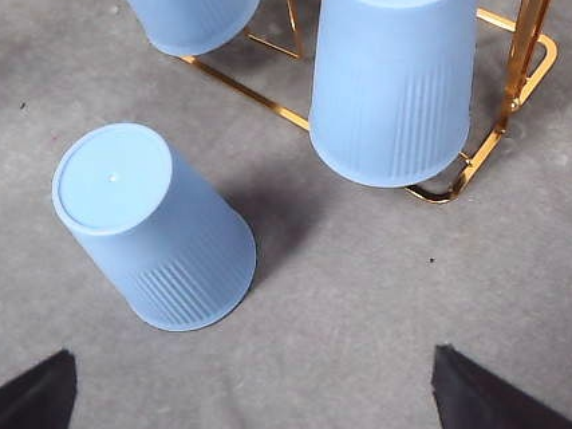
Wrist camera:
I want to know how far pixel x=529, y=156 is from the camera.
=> 13.7 inches
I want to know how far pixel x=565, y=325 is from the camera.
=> 12.1 inches
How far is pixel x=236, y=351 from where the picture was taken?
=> 12.9 inches
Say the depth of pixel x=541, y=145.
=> 13.8 inches
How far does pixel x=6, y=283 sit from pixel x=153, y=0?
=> 7.6 inches
